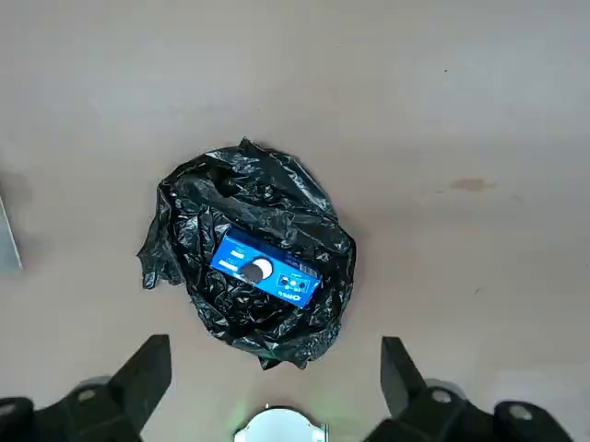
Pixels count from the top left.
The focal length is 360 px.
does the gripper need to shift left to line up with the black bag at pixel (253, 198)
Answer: yep
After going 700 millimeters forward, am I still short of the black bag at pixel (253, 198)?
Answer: nope
